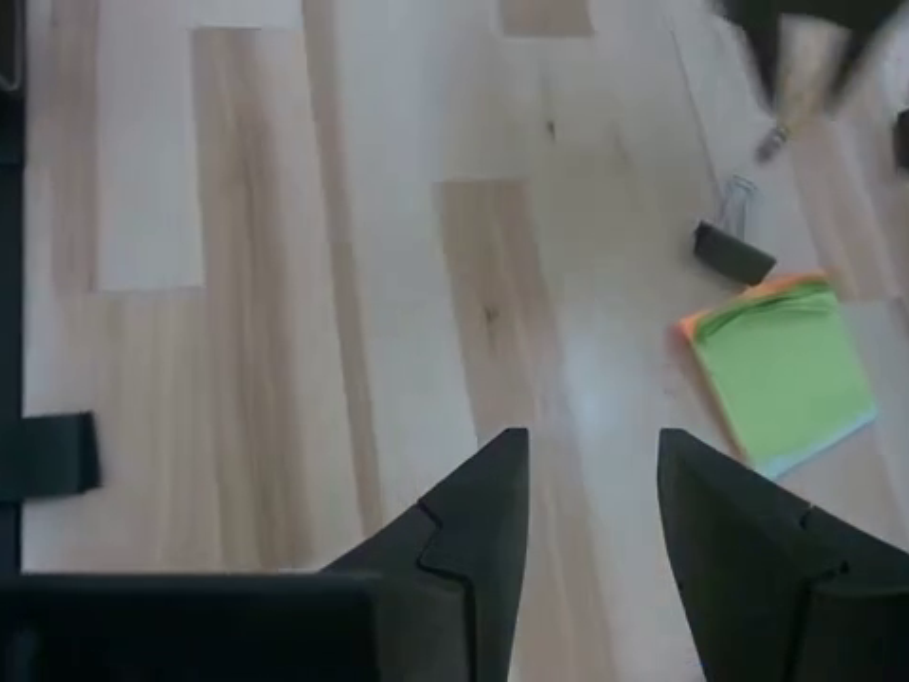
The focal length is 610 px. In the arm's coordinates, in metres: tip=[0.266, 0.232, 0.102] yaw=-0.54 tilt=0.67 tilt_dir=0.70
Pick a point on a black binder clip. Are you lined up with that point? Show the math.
Black binder clip: pixel (733, 235)
Spot straight below the gripper: (480, 477)
Gap right in the image ≈ 0.106 m
Gap up in the image ≈ 0.103 m
Image right, in the arm's axes = (cos(yaw), sin(yaw)) = (cos(-0.54), sin(-0.54)) = (0.858, -0.514)
Image up, in the arm's axes = (-sin(yaw), cos(yaw)) = (0.514, 0.858)
Move = gap right × image right + gap up × image up = 0.106 × (0.858, -0.514) + 0.103 × (0.514, 0.858) = (0.144, 0.034) m
Goal = tip + move = (0.266, 0.232) + (0.144, 0.034) = (0.410, 0.266) m
Length of the move = √(0.144² + 0.034²) = 0.148 m
Lined up (within 0.02 m)? 0.148 ≥ 0.02, so no
